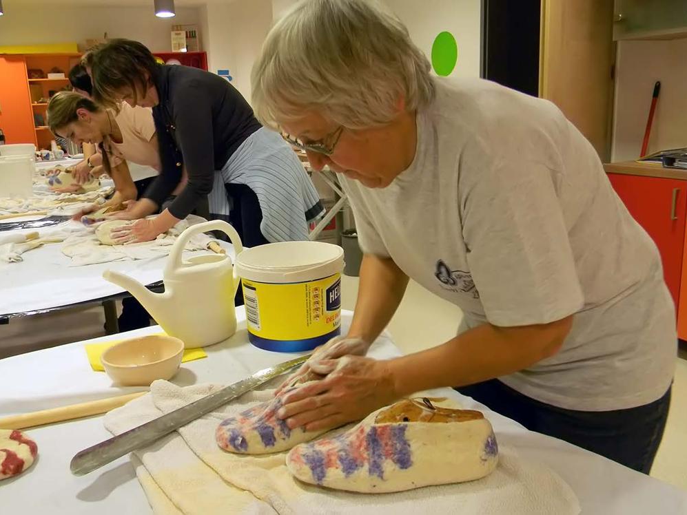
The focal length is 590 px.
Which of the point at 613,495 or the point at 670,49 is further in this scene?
the point at 670,49

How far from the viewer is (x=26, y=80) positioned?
7.93 metres

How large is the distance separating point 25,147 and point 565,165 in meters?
4.41

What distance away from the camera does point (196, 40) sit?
8.52 m

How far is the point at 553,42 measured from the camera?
2864 millimetres

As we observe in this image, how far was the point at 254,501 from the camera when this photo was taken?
0.70 m

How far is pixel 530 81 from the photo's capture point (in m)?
3.45

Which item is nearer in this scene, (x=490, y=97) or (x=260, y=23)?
(x=490, y=97)

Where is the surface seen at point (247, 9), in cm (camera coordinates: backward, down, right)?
(-744, -311, -120)

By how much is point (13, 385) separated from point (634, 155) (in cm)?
315

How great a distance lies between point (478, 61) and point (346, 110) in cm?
338

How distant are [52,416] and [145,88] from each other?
1342 millimetres

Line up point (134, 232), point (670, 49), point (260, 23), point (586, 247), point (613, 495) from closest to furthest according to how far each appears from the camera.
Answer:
point (613, 495) < point (586, 247) < point (134, 232) < point (670, 49) < point (260, 23)

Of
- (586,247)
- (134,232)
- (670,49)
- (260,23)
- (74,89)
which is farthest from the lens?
(260,23)

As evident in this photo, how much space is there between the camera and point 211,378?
3.51ft

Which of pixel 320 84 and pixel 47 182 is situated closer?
pixel 320 84

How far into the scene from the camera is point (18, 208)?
2814mm

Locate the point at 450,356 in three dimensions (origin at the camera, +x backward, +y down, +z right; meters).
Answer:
(-0.79, 0.13, 0.14)

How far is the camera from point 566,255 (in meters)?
0.74

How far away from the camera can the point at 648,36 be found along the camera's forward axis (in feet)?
9.02

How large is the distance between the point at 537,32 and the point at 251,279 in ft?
9.54

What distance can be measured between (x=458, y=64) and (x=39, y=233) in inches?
113

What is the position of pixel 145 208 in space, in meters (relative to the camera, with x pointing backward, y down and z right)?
(-2.39, -0.20, -0.80)
